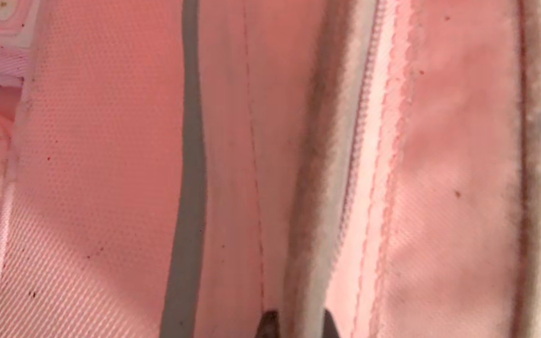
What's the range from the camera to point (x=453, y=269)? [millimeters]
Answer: ~107mm
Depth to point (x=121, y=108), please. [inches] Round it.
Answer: ~6in
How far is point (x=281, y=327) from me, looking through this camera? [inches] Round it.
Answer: ~3in
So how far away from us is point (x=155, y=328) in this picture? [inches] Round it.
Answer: ~5in
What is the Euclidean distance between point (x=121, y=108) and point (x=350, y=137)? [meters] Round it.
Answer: ~0.09m
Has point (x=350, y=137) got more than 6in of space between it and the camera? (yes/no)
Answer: no
